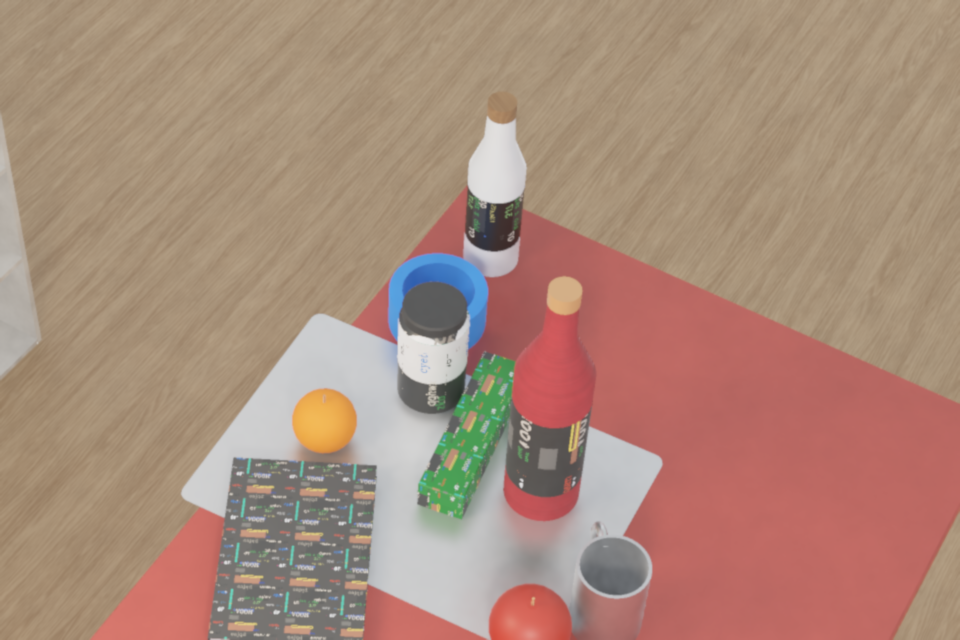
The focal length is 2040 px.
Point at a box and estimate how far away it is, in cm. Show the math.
Position in the image: (469, 438)
Opposite edges: (448, 424), (495, 446)
Span in pixels = √((495 - 448)² + (446 - 424)²) = 52 px
Physical span ≈ 5.2 cm
Depth = focal length · physical span / span in pixels = 2040 · 5.2 / 52 = 204.0 cm
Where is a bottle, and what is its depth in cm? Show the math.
Position in the image: (550, 412)
Opposite edges: (512, 395), (592, 402)
Span in pixels = √((592 - 512)² + (402 - 395)²) = 80 px
Physical span ≈ 7.4 cm
Depth = focal length · physical span / span in pixels = 2040 · 7.4 / 80 = 188.7 cm
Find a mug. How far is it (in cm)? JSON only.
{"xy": [610, 576], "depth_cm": 193.0}
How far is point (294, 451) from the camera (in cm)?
204.2
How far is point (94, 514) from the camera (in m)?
3.06
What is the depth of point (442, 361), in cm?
201.2
